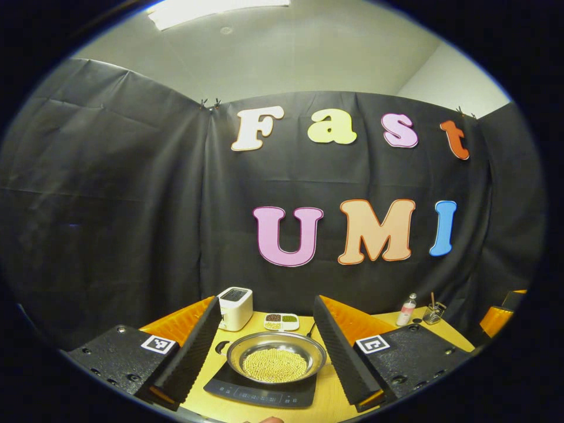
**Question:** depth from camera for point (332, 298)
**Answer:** 29.6 in

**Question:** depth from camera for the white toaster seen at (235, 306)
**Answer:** 23.3 in

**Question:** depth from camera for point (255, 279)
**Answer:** 32.7 in

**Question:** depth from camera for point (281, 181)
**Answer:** 32.7 in

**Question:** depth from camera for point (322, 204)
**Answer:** 30.6 in

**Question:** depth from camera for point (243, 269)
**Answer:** 33.3 in

